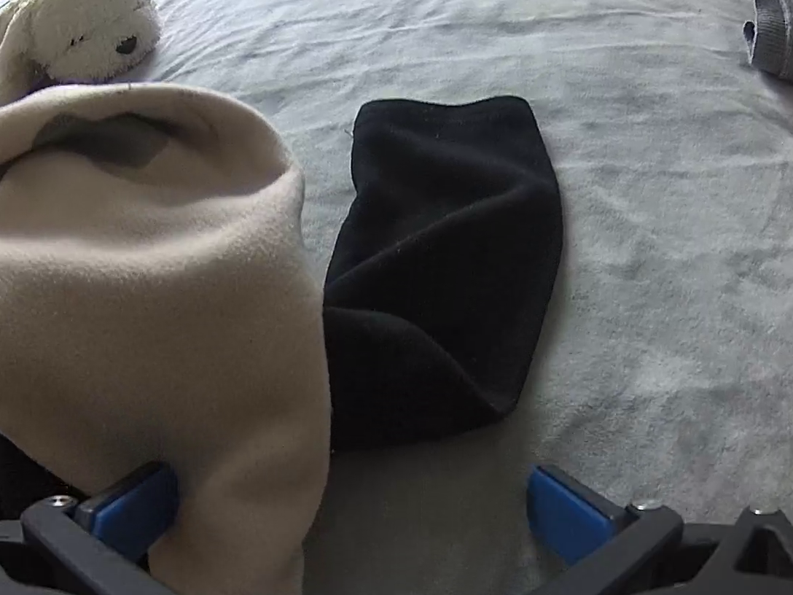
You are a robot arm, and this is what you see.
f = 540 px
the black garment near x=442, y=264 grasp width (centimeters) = 8.8
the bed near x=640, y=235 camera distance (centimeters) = 19.4
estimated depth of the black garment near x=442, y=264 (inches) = 7.2
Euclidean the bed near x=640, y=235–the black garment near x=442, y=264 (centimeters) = 8.8
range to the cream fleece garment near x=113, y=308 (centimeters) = 12.5
